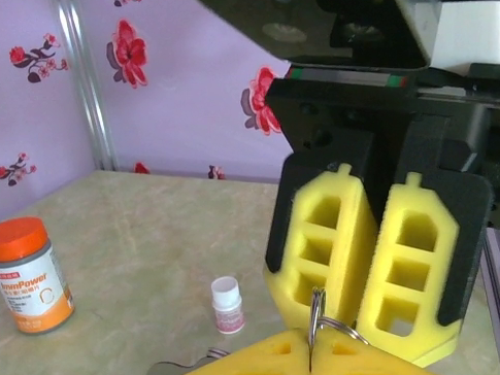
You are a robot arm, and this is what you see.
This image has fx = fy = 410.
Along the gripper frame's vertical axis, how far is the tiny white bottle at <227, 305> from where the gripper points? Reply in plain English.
The up/down move of the end effector in its own frame that lines it up with the tiny white bottle at <227, 305> is 20.3 cm down.
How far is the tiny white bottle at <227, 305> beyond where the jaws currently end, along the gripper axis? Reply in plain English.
In the pointing direction, the distance still to close between the jaws and the tiny white bottle at <227, 305> is 21.5 cm.
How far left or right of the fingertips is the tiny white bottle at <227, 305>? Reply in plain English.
The horizontal offset in the image from the tool tip to the tiny white bottle at <227, 305> is 8.0 cm left.
